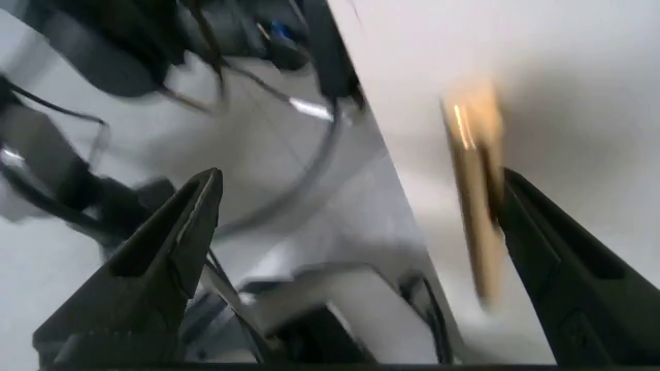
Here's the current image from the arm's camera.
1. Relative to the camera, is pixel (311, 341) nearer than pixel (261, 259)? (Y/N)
Y
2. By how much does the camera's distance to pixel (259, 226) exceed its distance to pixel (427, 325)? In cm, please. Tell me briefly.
Looks like 30.2 cm.
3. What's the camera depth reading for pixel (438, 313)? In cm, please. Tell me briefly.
67.9 cm or so.
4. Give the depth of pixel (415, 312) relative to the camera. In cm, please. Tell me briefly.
The camera is 67.2 cm from pixel (415, 312).
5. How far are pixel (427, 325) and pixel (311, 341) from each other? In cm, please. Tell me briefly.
It comes to 22.9 cm.
